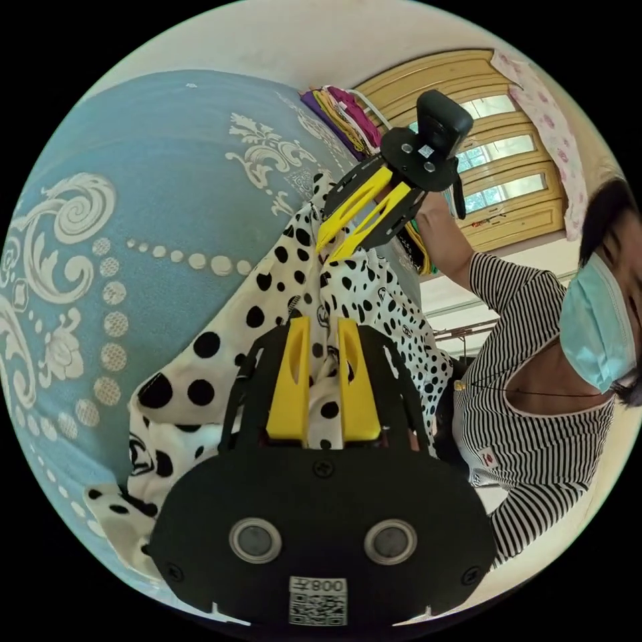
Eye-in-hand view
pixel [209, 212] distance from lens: 12.0 cm.
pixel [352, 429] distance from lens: 6.3 cm.
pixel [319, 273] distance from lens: 20.3 cm.
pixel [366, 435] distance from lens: 6.1 cm.
